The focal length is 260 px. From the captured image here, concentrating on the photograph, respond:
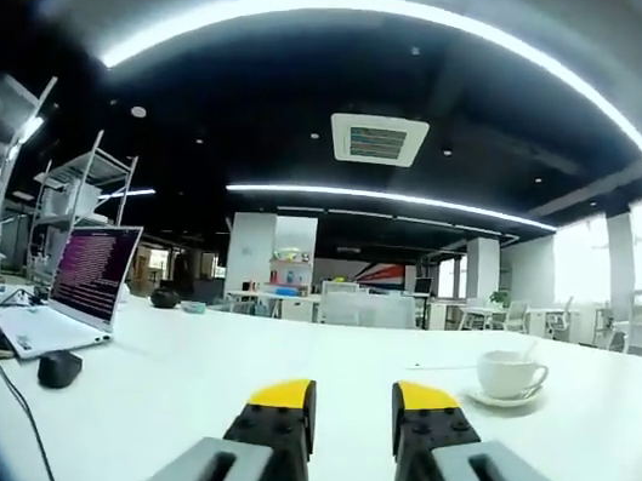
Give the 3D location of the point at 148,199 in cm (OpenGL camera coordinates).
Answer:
(-395.8, 104.0, -485.7)

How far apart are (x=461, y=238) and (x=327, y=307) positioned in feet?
17.113

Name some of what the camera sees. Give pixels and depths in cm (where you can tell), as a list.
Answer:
- white table (304, 364): 48.2 cm
- white saucer (505, 399): 24.0 cm
- open laptop (75, 290)
- black mouse (60, 368)
- white coffee cup (510, 372): 24.6 cm

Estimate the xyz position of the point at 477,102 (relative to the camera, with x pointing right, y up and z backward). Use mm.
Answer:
(1398, 1349, -1809)

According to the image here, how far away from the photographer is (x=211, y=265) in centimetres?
522.7

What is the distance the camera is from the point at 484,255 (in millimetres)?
5103

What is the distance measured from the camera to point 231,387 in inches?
12.60

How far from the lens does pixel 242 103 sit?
7.507 feet

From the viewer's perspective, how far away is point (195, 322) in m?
0.756

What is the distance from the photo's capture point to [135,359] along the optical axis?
32.9cm

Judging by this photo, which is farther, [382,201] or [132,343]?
[382,201]

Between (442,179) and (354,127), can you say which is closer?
(354,127)

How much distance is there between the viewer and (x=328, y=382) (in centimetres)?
38.9

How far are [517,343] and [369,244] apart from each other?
460.1 cm

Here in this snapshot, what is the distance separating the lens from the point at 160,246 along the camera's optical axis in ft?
16.031

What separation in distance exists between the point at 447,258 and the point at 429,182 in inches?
95.51

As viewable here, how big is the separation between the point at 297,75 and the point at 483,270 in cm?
543.1

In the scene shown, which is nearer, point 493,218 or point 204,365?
point 204,365
